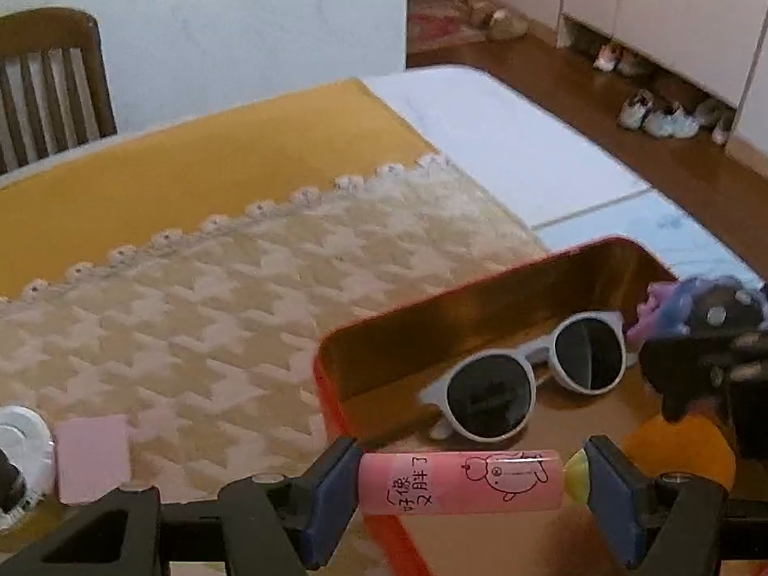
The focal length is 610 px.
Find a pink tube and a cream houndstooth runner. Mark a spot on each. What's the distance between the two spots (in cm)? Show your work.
Pink tube: at (463, 480), depth ~ 14.2 cm
Cream houndstooth runner: at (173, 315), depth ~ 33.5 cm
Gap in the image plane ~ 18.2 cm
Depth gap = 33.5 - 14.2 = 19.3 cm
Distance = sqrt(gap in the image plane**2 + depth gap**2) = sqrt(18.2**2 + 19.3**2) = 26.5 cm
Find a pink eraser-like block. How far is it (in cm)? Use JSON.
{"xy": [90, 457], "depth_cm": 24.3}
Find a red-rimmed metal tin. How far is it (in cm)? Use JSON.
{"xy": [479, 290], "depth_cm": 28.8}
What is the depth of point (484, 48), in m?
2.51
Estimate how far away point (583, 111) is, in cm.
213.6
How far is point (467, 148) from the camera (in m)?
0.49
